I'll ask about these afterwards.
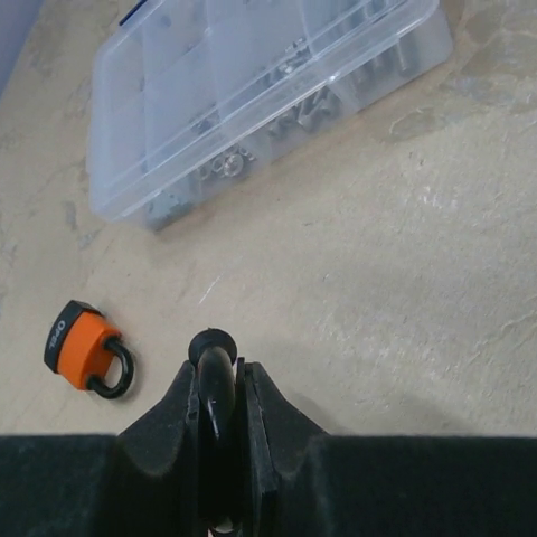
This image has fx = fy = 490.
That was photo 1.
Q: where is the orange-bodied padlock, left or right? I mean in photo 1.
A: Left.
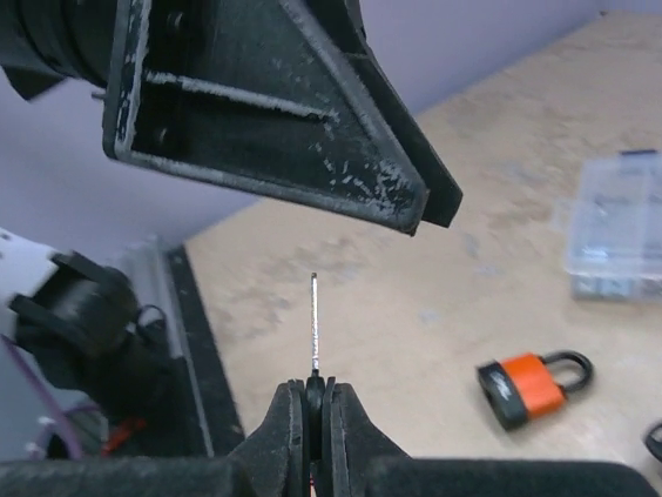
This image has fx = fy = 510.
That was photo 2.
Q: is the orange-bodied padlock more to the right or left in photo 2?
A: Right.
